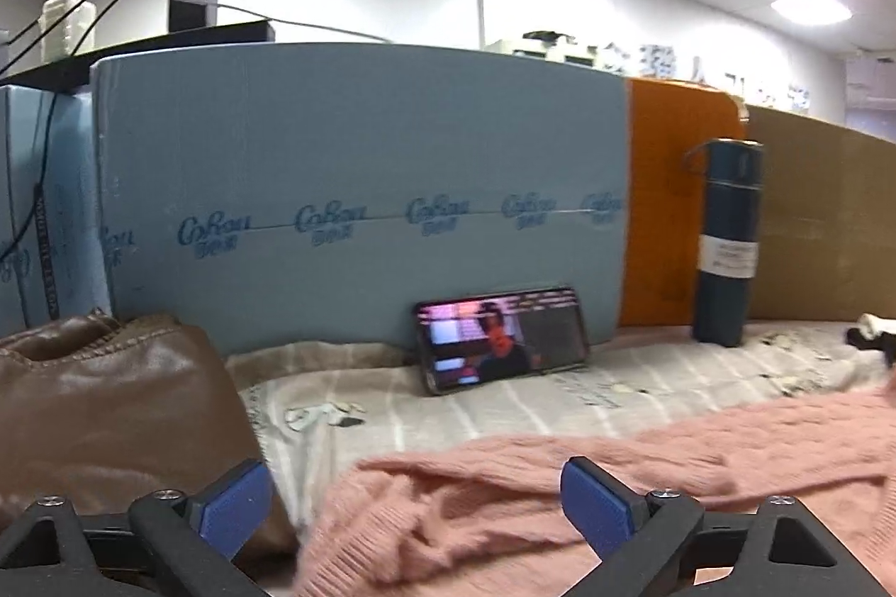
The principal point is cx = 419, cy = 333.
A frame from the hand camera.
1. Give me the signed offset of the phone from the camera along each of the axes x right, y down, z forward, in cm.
(6.0, 0.1, 43.7)
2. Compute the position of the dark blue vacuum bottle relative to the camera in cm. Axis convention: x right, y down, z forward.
(32.1, -9.5, 47.9)
